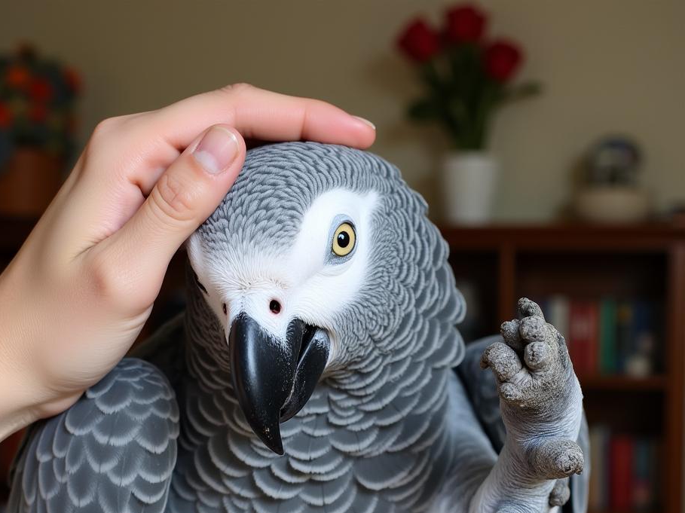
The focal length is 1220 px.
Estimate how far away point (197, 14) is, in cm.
309.7
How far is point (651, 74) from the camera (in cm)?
280.9
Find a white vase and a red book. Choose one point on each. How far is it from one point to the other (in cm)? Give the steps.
White vase: at (469, 187), depth ≈ 282.4 cm
Red book: at (621, 472), depth ≈ 280.6 cm
Difference in the image plane ≈ 74.7 cm
Depth difference = 282.4 - 280.6 = 1.8 cm
Straight-line distance = sqrt(difference in the image plane^2 + depth difference^2) = sqrt(74.7^2 + 1.8^2) = 74.7 cm
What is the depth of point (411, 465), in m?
1.327
